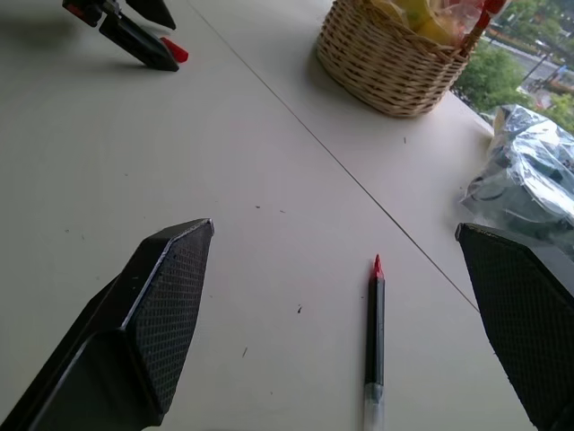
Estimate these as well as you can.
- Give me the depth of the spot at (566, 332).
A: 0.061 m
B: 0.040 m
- A
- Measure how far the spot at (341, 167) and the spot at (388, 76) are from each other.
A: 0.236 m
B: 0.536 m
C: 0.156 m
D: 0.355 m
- C
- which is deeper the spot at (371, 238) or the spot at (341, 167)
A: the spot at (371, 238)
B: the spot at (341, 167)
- B
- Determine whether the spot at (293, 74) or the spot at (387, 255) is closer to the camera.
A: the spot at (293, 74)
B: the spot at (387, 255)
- B
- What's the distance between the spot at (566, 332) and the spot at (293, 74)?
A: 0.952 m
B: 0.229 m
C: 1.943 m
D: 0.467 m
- D
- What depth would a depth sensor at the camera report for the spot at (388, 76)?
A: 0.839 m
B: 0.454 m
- B
